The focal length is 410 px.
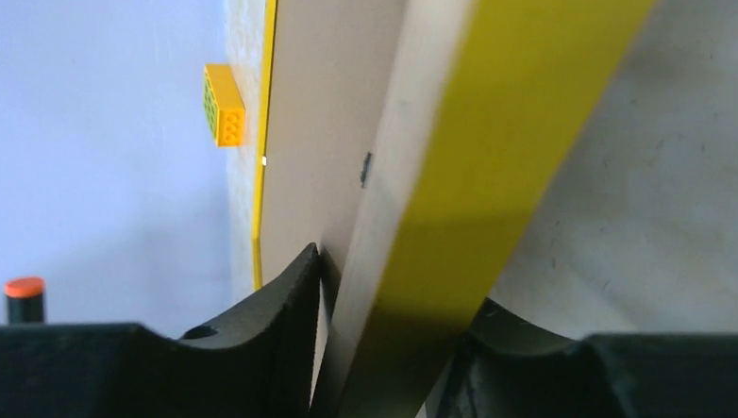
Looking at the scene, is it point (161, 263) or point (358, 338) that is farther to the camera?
point (161, 263)

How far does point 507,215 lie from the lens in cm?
6.1

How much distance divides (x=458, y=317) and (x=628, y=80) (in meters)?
0.090

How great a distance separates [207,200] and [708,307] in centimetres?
69.3

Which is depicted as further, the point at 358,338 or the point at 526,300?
the point at 526,300

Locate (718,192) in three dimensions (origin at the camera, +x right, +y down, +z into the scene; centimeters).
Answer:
(8.8, -0.4, 10.1)

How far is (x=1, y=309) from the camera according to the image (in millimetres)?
624

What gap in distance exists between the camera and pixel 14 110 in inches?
20.26

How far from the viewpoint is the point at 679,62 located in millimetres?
104

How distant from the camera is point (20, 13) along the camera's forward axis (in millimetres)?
473

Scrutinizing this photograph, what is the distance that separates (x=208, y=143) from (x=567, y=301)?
0.617m

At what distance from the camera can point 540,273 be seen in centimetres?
15.0

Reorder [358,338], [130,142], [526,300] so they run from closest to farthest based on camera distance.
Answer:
[358,338], [526,300], [130,142]

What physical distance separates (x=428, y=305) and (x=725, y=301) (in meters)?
0.087

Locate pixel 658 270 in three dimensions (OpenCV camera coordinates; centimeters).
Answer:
(8.3, 1.8, 11.6)

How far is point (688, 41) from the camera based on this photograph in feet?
0.333

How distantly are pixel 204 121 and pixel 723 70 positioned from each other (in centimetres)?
63.9

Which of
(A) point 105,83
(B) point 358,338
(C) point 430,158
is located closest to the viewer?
(C) point 430,158

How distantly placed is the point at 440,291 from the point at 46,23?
2.059ft

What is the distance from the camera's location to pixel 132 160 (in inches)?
23.94

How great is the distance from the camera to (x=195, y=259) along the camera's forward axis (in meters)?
0.739

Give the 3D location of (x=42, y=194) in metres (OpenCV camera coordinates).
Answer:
(-0.466, -0.020, 0.576)

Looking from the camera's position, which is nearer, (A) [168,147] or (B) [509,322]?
(B) [509,322]
